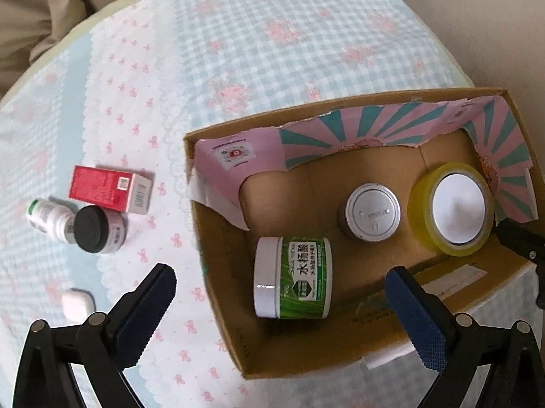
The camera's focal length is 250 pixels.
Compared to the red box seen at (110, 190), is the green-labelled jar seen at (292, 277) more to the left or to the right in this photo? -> Right.
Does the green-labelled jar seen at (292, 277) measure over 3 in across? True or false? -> False.
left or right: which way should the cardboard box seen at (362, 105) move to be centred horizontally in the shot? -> Left.
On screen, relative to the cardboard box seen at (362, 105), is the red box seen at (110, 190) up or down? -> Down.
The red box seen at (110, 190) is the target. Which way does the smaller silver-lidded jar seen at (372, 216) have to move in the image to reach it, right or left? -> Left.
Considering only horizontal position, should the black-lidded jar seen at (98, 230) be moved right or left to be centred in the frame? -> Right.
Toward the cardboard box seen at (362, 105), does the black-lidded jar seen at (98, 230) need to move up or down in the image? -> Up.
